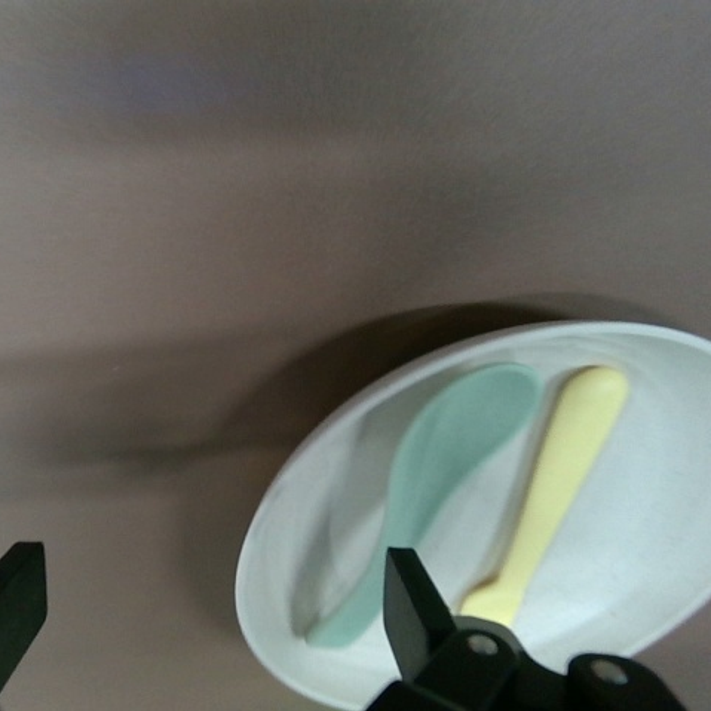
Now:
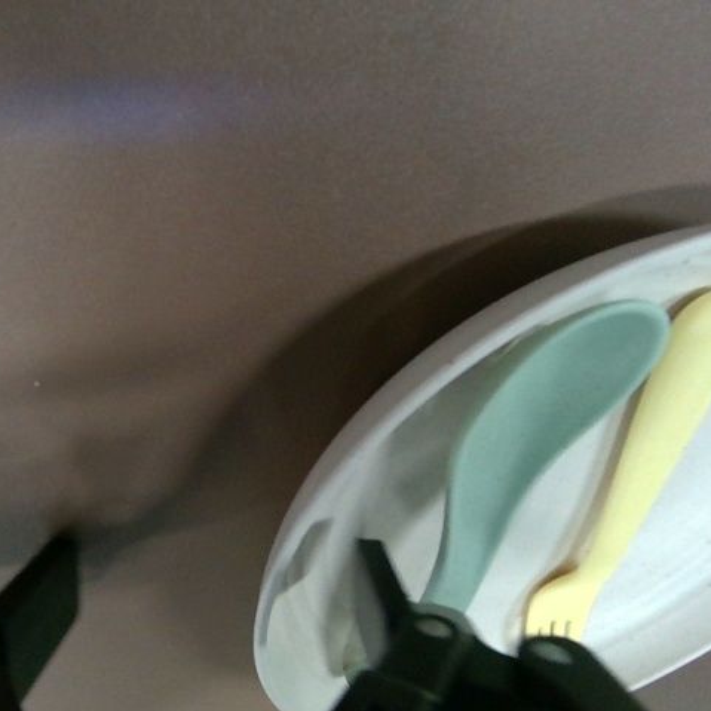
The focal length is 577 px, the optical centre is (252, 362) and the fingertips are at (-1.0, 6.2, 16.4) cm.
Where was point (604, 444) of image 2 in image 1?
[518, 476]
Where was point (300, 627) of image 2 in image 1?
[274, 590]
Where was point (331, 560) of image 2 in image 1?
[304, 532]
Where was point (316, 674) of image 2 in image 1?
[284, 632]
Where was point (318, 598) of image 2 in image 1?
[288, 566]
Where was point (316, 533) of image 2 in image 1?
[290, 506]
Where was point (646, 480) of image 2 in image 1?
[549, 508]
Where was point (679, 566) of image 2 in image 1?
[587, 594]
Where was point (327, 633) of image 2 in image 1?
[293, 598]
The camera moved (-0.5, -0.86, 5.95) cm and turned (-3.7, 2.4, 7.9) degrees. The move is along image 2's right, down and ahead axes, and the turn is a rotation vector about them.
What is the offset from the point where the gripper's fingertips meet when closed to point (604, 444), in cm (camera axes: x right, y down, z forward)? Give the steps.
Same point in image 1: (518, 476)
Lens distortion: small
With the camera's turn undone = (518, 476) rotated by (3.7, -2.4, -7.9) degrees = (497, 401)
Shift in x = 497 - 604 = -107 px
Pixels from centre = 497 - 252 = 245 px
Depth = (focal length · move right - pixels from centre · move ahead) / shift = (577 · (-0.5) - 245 · 5.95) / (-107) = (-288.5 - 1457.75) / (-107) = -1746.25 / (-107) = 16.3 cm
Right of the camera = (x - centre x) · depth / focal length = (604 - 252) · 16.3 / 577 = 9.9 cm
Down from the camera = (y - centre y) · depth / focal length = (444 - 362) · 16.3 / 577 = 2.3 cm
Offset = (right, down, depth) - fingertips = (9.9, 2.3, 16.3) - (-1.0, 6.2, 16.4) = (10.9, -3.9, -0.1) cm
Between the fingers? no
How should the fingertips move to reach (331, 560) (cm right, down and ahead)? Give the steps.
Same point in image 1: (304, 532)
Lens distortion: small
With the camera's turn undone = (304, 532) rotated by (3.7, -2.4, -7.9) degrees = (299, 485)
Shift in y = 485 - 560 = -75 px
Pixels from centre = 485 - 362 = 123 px
Depth = (focal length · move down - pixels from centre · move ahead) / shift = (577 · (-0.86) - 123 · 5.95) / (-75) = (-496.22 - 731.85) / (-75) = -1228.07 / (-75) = 16.4 cm
Right of the camera = (x - centre x) · depth / focal length = (331 - 252) · 16.4 / 577 = 2.2 cm
Down from the camera = (y - centre y) · depth / focal length = (560 - 362) · 16.4 / 577 = 5.6 cm
Offset = (right, down, depth) - fingertips = (2.2, 5.6, 16.4) - (-1.0, 6.2, 16.4) = (3.2, -0.6, 0.0) cm
Between the fingers? maybe
